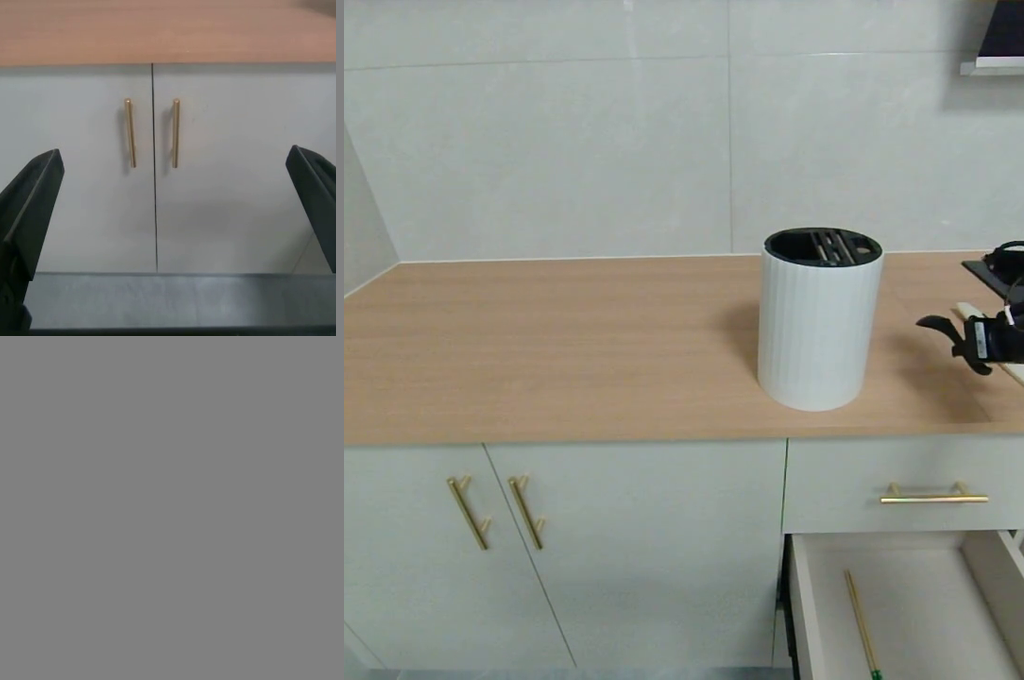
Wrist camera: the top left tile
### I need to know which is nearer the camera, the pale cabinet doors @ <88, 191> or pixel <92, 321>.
Checking the pale cabinet doors @ <88, 191> against pixel <92, 321>, the one with less depth is the pale cabinet doors @ <88, 191>.

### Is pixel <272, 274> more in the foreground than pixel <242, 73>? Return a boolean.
false

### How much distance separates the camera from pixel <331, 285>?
Measured from the camera, pixel <331, 285> is 1049 mm away.

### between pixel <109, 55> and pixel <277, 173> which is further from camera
For pixel <109, 55> versus pixel <277, 173>, the deeper object is pixel <277, 173>.

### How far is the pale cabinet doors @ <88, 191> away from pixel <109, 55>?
The direct distance between the pale cabinet doors @ <88, 191> and pixel <109, 55> works out to 331 mm.

